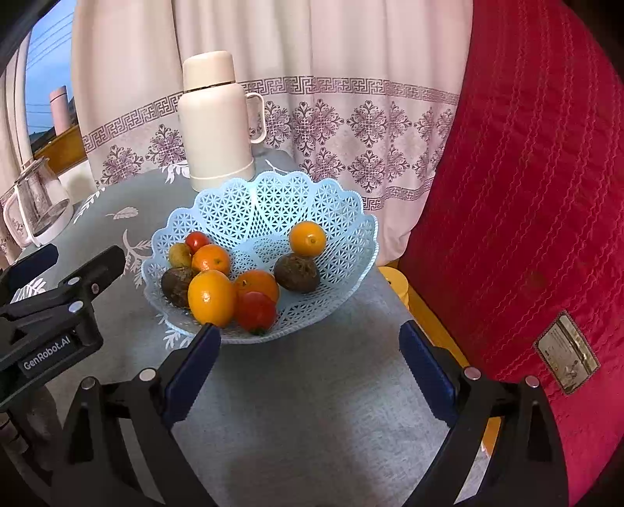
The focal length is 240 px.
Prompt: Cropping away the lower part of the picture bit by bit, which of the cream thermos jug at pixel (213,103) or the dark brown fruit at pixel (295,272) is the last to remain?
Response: the cream thermos jug

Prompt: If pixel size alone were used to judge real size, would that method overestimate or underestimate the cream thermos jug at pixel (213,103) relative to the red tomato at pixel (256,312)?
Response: underestimate

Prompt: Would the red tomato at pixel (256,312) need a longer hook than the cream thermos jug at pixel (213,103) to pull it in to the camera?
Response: no

